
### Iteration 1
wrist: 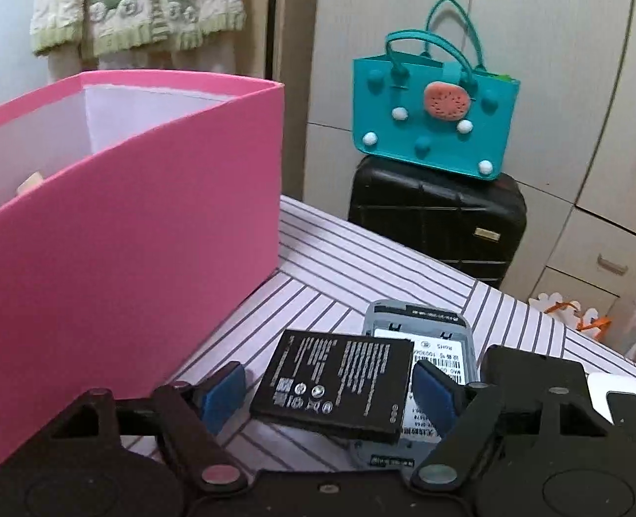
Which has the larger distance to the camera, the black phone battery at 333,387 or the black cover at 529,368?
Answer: the black cover
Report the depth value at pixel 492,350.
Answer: 15.9 cm
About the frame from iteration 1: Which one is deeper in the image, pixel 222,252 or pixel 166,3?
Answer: pixel 166,3

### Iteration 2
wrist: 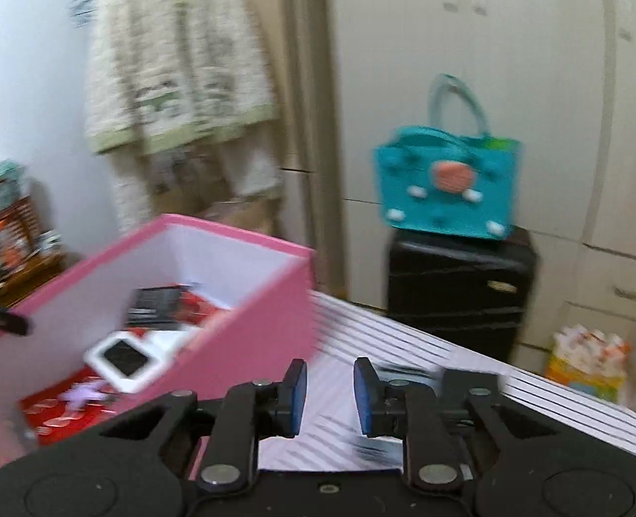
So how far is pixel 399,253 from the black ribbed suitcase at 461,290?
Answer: 16.0 cm
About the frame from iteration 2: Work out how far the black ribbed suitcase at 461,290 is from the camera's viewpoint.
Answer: 75.3 cm
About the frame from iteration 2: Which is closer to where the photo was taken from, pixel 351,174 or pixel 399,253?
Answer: pixel 399,253
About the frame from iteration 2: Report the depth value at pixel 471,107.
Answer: 76.2 cm
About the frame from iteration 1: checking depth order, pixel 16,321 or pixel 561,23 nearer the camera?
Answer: pixel 16,321
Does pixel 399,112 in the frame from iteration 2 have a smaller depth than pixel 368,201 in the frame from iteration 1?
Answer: no
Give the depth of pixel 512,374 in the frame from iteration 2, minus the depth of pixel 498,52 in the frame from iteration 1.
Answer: -31.9 cm
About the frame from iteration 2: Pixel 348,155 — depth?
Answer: 99.2 cm
